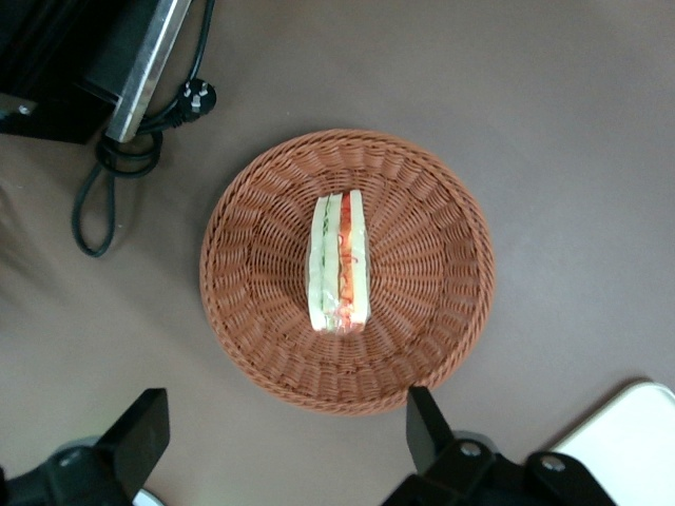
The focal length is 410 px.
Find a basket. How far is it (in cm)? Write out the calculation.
Pixel: (432, 268)
Opposite edges: (200, 272), (493, 272)
Apparent size = 493 − 200 = 293 px
True size ≈ 29.4 cm
Depth = focal length × true size / apparent size = 410 × 29.4 / 293 = 41.1 cm
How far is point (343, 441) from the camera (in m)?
0.501
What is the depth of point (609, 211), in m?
0.443
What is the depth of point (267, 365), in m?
0.448
